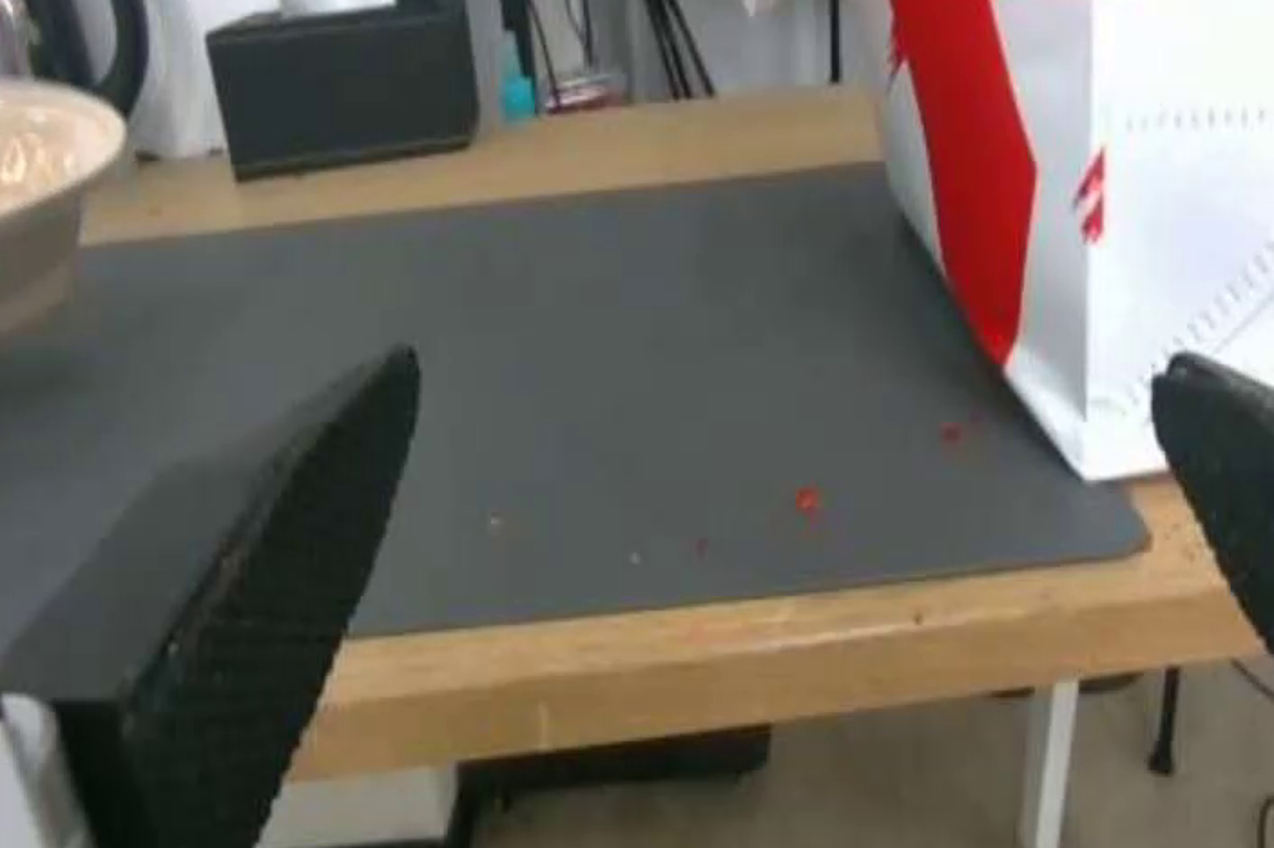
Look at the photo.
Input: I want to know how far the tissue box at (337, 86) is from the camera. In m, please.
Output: 0.736 m
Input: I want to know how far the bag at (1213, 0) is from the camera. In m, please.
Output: 0.262 m
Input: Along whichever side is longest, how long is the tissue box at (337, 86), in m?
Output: 0.210 m
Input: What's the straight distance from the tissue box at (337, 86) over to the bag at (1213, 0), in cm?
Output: 67.5 cm
